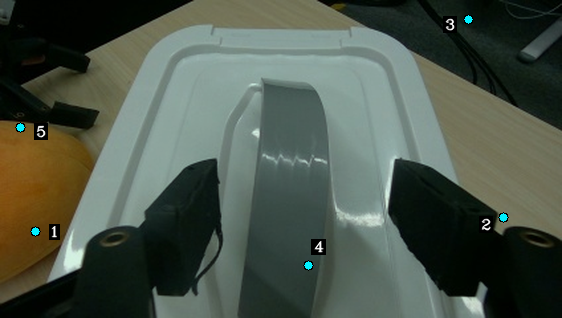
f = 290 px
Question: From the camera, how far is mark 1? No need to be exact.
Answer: 19 cm or so.

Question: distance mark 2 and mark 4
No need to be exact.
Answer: Around 26 cm.

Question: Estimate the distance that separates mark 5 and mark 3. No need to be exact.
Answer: Roughly 186 cm in a straight line.

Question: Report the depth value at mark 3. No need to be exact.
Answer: I'd estimate 148 cm.

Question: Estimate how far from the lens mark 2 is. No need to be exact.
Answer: Its depth is about 26 cm.

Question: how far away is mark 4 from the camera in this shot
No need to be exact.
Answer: Mark 4 sits about 9 cm away.

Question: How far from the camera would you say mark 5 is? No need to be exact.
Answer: Somewhere near 21 cm.

